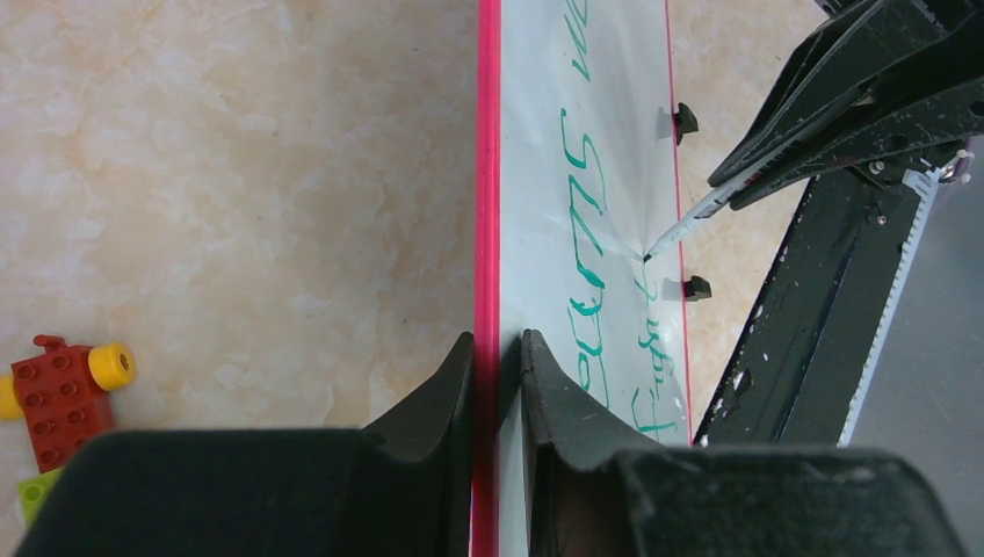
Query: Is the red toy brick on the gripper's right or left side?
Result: left
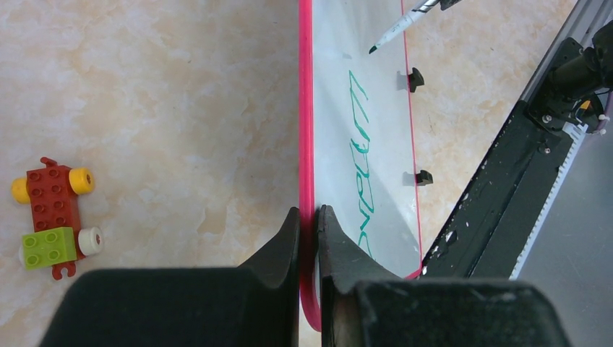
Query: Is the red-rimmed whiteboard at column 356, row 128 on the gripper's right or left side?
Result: right
